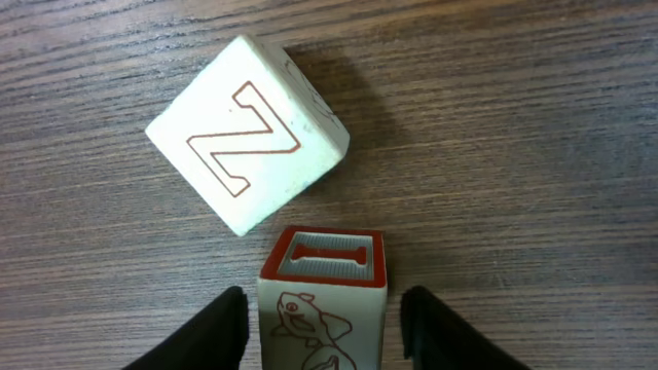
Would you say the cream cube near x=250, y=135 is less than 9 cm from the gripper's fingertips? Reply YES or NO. YES.
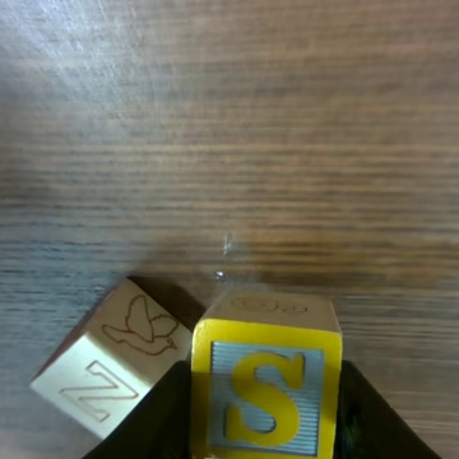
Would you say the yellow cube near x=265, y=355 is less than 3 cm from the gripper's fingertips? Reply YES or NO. YES.
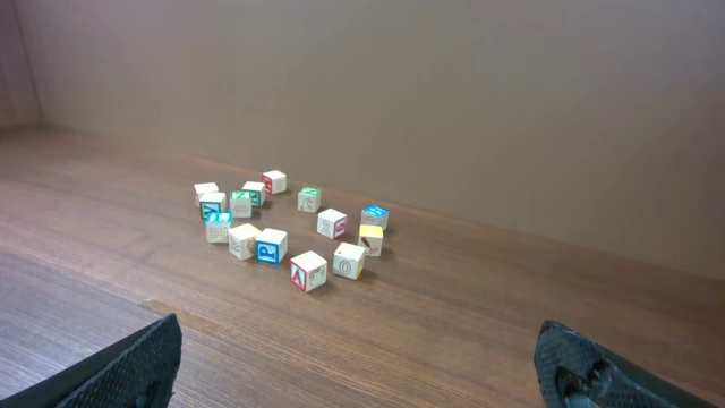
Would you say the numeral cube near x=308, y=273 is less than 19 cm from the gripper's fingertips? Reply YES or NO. NO.
